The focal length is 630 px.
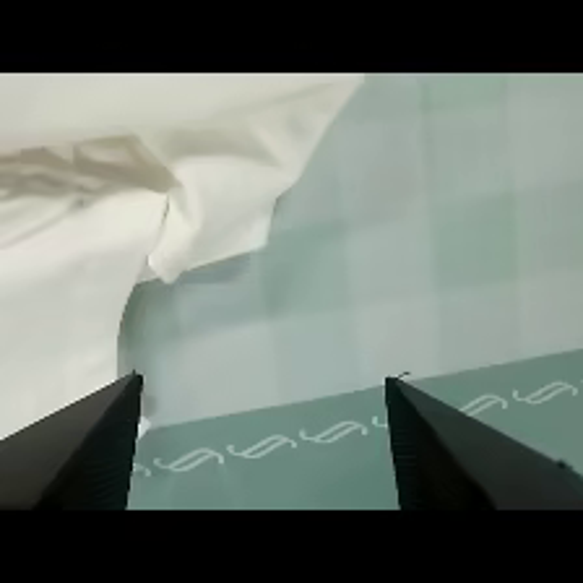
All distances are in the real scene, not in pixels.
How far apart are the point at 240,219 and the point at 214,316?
0.043 metres

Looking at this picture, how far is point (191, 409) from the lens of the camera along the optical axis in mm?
280

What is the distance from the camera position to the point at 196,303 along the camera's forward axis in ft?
0.884

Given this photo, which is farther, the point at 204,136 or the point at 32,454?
the point at 204,136

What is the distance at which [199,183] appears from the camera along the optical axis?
0.845 feet

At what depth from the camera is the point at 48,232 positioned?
0.838 feet

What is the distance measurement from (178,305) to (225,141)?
0.235 ft

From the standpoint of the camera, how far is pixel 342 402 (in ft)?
0.941

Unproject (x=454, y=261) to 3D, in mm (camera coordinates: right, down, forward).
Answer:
(81, -18, 278)

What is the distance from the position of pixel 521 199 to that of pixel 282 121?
11.1 centimetres

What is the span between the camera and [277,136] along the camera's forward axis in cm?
25.6

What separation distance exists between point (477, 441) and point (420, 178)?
0.196m

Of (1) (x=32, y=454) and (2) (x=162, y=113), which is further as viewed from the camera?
(2) (x=162, y=113)

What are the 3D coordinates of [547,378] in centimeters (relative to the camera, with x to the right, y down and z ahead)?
(13.1, 3.6, 29.6)

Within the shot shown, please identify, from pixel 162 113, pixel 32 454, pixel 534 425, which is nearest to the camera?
pixel 32 454

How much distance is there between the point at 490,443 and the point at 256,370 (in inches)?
7.71

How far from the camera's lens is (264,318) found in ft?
0.900

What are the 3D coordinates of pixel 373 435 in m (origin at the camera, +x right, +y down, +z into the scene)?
(0.048, 0.063, 0.292)

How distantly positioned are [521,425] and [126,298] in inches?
7.67

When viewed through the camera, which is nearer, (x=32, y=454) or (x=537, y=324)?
(x=32, y=454)

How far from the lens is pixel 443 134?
10.38 inches

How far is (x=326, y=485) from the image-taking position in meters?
0.295

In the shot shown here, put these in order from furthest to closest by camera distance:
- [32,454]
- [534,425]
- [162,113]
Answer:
[534,425] → [162,113] → [32,454]
